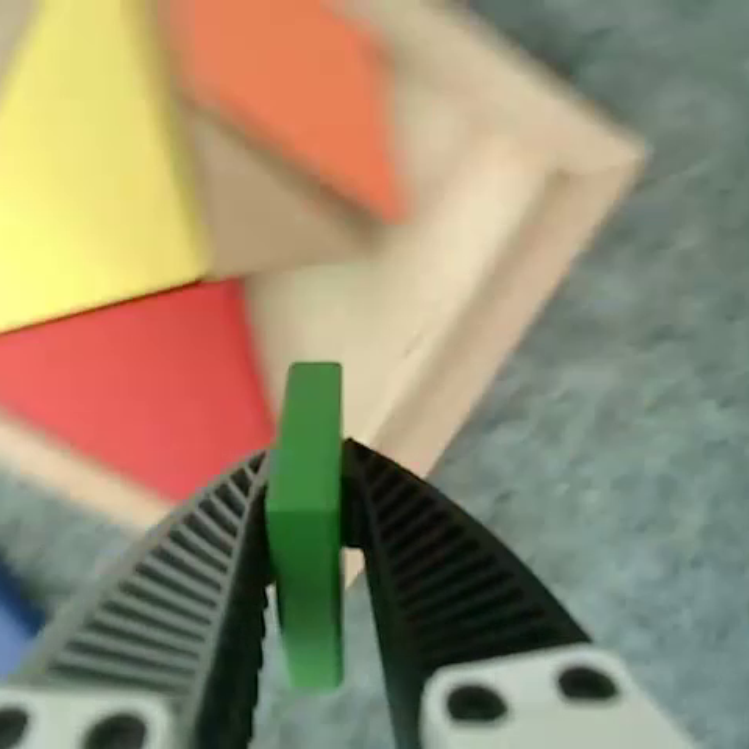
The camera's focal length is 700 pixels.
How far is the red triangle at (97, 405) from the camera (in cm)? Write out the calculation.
Physical size ~ 3.5 cm
Edge pixels: (75, 316), (115, 473)
Size in the image = sqrt((115 - 75)**2 + (473 - 316)**2) = 162 px
Depth = focal length * physical size / size in the image = 700 * 3.5 / 162 = 15.1 cm
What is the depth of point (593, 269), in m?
0.15
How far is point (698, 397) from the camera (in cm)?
16.0
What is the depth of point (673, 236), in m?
0.15
